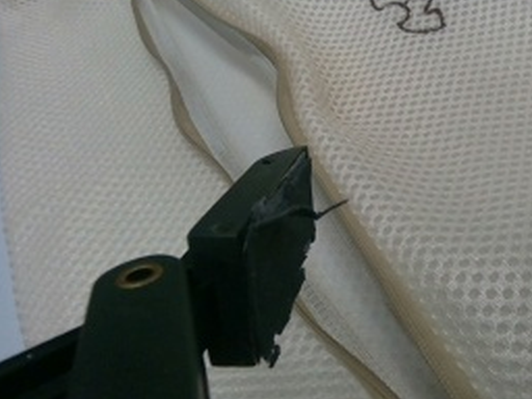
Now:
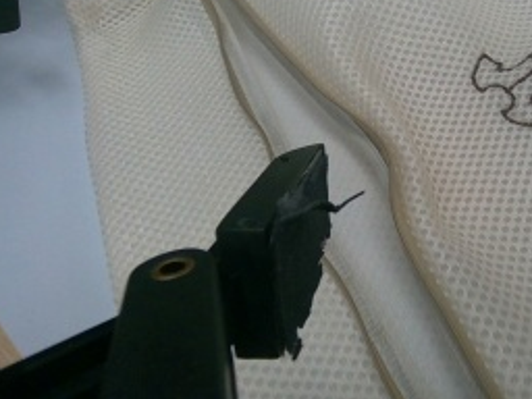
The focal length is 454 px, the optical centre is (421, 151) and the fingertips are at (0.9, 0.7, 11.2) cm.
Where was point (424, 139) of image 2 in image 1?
[322, 56]
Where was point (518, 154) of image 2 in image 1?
[412, 57]
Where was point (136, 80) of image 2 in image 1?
[50, 44]
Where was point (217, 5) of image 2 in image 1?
out of view
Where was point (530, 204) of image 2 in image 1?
[426, 98]
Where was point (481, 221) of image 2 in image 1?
[375, 117]
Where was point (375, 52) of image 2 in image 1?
out of view
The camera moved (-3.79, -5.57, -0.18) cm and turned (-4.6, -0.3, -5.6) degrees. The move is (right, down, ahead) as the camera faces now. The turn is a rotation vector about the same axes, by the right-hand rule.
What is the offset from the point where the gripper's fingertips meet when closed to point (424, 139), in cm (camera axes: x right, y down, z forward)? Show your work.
In image 1: (322, 56)
Lens distortion: small
With the camera's turn undone = (322, 56) rotated by (4.6, 0.3, 5.6) degrees = (334, 8)
Parallax in y = 8 - 139 = -131 px
Pixels from centre = 8 - 151 = -143 px
Depth = (focal length × move down - pixels from centre × move ahead) / parallax = (454 × (-5.57) - (-143) × (-0.18)) / (-131) = (-2528.78 - 25.74) / (-131) = -2554.52 / (-131) = 19.5 cm
Right of the camera = (x - centre x) × depth / focal length = (424 - 421) × 19.5 / 454 = 0.1 cm
Down from the camera = (y - centre y) × depth / focal length = (139 - 151) × 19.5 / 454 = -0.5 cm
Offset = (right, down, depth) - fingertips = (0.1, -0.5, 19.5) - (0.9, 0.7, 11.2) = (-0.8, -1.2, 8.3) cm
If I closed now, would that point be between the fingertips? no
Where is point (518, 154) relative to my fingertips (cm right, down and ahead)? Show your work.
In image 1: (412, 57)
Lens distortion: small
With the camera's turn undone = (412, 57) rotated by (4.6, 0.3, 5.6) degrees = (425, 18)
Parallax in y = 18 - 154 = -136 px
Pixels from centre = 18 - 151 = -133 px
Depth = (focal length × move down - pixels from centre × move ahead) / parallax = (454 × (-5.57) - (-133) × (-0.18)) / (-136) = (-2528.78 - 23.94) / (-136) = -2552.72 / (-136) = 18.8 cm
Right of the camera = (x - centre x) × depth / focal length = (518 - 421) × 18.8 / 454 = 4.0 cm
Down from the camera = (y - centre y) × depth / focal length = (154 - 151) × 18.8 / 454 = 0.1 cm
Offset = (right, down, depth) - fingertips = (4.0, 0.1, 18.8) - (0.9, 0.7, 11.2) = (3.1, -0.6, 7.6) cm
If I closed now, would that point be between the fingertips? no
